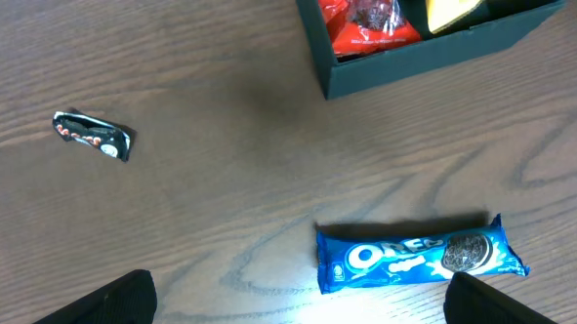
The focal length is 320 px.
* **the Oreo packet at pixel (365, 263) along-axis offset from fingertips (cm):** 15
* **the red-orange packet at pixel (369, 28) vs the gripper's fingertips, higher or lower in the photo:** higher
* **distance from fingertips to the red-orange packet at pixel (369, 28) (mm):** 257
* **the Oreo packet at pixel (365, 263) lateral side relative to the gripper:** right
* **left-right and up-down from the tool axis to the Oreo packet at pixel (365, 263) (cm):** 6 to the right and 12 down
